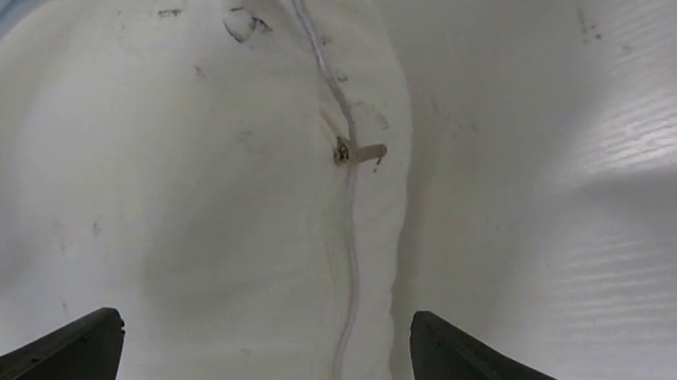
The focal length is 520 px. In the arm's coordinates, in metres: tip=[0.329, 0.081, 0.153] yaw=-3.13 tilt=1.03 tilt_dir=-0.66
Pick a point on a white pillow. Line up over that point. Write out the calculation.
White pillow: pixel (146, 124)
Where the gripper would land: (519, 241)
Error right in the picture ≈ -0.047 m
Error up in the picture ≈ 0.053 m
Picture right, in the arm's axes = (cos(yaw), sin(yaw)) = (cos(-3.13), sin(-3.13)) = (-1.000, -0.012)
Picture up, in the arm's axes = (-sin(yaw), cos(yaw)) = (0.012, -1.000)
Move = error right × picture right + error up × picture up = -0.047 × (-1.000, -0.012) + 0.053 × (0.012, -1.000) = (0.048, -0.052) m
Target = tip + move = (0.329, 0.081) + (0.048, -0.052) = (0.377, 0.029) m
Length of the move = √(0.048² + (-0.052)²) = 0.071 m
Lined up before moving (within 0.02 m)? 0.071 ≥ 0.02, so no
